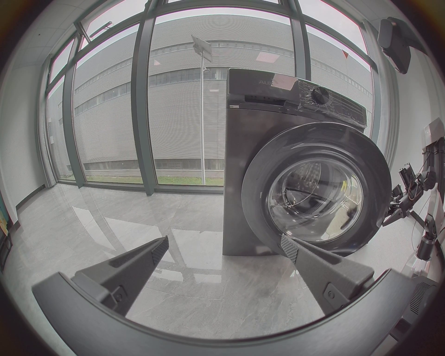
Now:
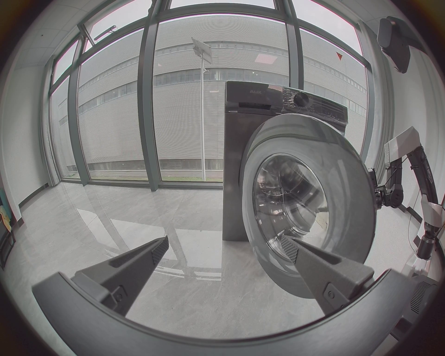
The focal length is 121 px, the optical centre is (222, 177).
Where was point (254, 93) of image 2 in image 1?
[264, 84]
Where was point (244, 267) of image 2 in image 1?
[246, 285]
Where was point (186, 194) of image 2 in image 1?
[184, 199]
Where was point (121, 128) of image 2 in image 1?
[116, 127]
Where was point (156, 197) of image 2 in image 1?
[152, 202]
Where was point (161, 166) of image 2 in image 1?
[159, 166]
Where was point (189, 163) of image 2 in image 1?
[188, 163]
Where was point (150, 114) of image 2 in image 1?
[145, 113]
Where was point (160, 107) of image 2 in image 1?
[158, 107]
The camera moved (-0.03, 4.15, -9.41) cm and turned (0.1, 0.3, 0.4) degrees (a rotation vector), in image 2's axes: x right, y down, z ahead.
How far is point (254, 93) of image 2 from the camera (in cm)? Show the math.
In image 1: (264, 84)
Lens distortion: too large to triangulate
Estimated depth ≈ 36.8 cm
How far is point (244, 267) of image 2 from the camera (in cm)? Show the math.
In image 1: (246, 285)
Lens distortion: too large to triangulate
Estimated depth ≈ 54.7 cm
